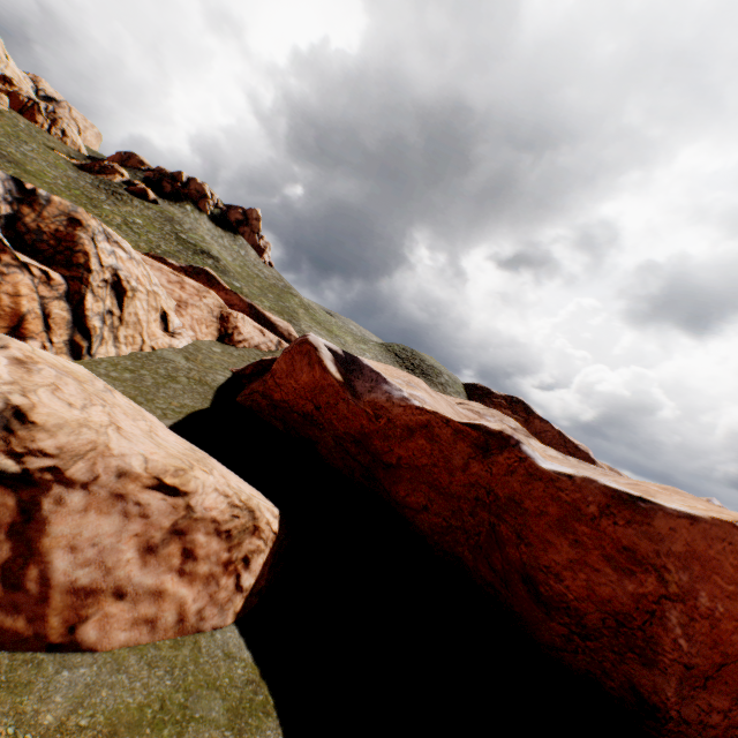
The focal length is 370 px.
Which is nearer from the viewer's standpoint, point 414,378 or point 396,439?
point 396,439

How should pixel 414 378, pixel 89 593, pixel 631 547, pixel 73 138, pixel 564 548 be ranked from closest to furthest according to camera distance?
1. pixel 89 593
2. pixel 631 547
3. pixel 564 548
4. pixel 414 378
5. pixel 73 138

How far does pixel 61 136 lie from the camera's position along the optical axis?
60188mm

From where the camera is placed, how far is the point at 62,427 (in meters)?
8.91

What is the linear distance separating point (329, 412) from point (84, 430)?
10.6m

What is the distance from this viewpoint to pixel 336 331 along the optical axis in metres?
57.6

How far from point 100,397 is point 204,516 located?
17.2 feet

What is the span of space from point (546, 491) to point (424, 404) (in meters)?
5.97

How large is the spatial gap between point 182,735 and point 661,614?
13508mm

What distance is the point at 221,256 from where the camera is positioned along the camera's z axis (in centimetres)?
5434

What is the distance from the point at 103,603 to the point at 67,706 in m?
1.68

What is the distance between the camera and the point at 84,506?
8.45 meters

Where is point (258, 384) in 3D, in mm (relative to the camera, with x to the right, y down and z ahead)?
(-6407, 906, 21469)

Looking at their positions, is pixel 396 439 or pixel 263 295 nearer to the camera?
pixel 396 439

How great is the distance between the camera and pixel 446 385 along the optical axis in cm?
5891

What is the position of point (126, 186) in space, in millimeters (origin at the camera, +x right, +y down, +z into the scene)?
(-35851, -26995, 54500)

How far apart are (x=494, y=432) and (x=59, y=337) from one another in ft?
62.2

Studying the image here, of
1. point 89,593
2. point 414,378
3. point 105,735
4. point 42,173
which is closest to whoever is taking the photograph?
point 105,735

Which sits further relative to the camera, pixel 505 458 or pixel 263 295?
pixel 263 295

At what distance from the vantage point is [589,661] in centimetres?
1322

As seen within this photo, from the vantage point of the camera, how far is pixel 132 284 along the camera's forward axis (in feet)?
66.0

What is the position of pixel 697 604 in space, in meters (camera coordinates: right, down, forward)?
(10.06, 7.23, 11.32)

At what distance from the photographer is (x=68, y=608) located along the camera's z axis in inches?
300
